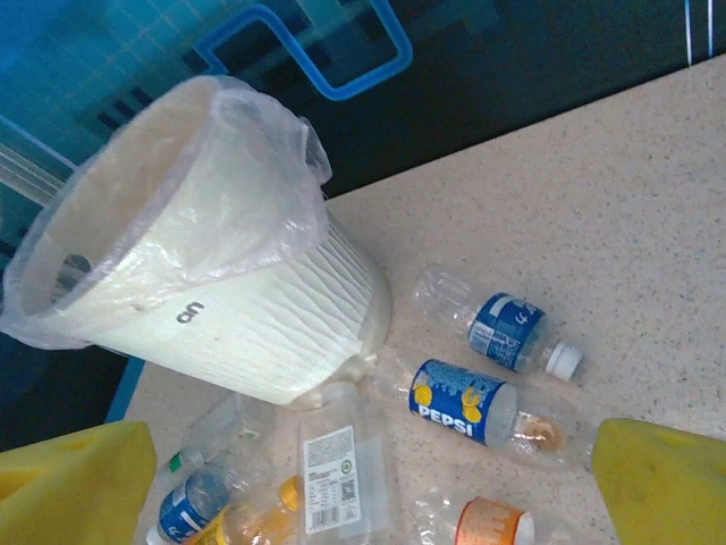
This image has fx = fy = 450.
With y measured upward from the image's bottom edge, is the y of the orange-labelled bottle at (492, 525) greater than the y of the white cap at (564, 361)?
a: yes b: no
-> b
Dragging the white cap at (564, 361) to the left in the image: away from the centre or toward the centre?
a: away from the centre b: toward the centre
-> b
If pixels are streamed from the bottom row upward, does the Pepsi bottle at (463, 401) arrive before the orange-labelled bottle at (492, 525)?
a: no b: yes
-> a
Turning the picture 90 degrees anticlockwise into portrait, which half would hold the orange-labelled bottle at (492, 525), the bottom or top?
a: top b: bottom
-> a
